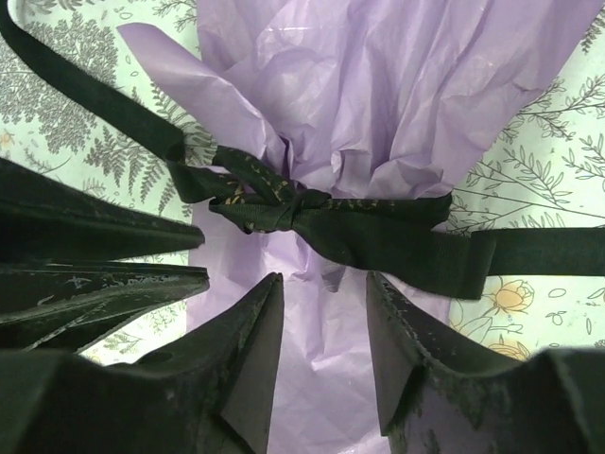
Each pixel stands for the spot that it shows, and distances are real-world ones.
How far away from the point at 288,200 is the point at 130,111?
18.1 centimetres

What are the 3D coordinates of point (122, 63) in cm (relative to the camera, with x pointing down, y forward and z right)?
(-11.9, 30.6, -13.1)

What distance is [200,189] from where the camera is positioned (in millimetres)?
209

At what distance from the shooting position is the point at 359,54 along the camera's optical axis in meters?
0.191

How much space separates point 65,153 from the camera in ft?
1.081

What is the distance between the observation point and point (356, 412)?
0.668 feet

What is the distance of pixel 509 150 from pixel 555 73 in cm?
4.8

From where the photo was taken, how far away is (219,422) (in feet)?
0.218

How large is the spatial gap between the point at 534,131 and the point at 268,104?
0.141 metres

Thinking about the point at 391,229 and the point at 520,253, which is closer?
the point at 391,229

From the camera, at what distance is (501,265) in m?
0.213

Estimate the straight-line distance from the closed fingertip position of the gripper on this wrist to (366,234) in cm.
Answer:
3.7

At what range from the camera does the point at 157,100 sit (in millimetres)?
295

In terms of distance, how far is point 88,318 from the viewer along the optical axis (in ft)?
0.536

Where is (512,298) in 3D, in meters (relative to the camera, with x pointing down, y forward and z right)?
(0.038, 0.211, 0.112)

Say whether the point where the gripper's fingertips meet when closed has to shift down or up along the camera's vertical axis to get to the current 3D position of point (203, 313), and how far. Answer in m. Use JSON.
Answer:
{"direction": "down", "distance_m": 0.029}

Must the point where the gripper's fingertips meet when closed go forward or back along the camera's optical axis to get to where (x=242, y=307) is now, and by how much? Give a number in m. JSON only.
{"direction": "back", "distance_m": 0.040}

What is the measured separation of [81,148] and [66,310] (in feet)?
0.703

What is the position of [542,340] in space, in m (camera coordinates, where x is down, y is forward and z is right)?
(0.059, 0.206, 0.126)

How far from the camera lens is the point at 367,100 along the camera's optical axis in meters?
0.189

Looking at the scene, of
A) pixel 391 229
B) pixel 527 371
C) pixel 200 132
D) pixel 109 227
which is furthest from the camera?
pixel 200 132

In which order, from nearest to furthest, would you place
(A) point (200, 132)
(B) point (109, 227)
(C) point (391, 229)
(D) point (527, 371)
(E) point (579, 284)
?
(D) point (527, 371) < (B) point (109, 227) < (C) point (391, 229) < (E) point (579, 284) < (A) point (200, 132)

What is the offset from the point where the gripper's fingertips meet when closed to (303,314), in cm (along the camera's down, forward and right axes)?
(2.9, 8.0, -0.7)

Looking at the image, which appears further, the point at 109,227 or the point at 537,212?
the point at 537,212

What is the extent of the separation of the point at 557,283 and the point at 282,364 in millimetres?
155

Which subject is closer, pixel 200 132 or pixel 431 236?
pixel 431 236

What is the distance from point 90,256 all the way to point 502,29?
187mm
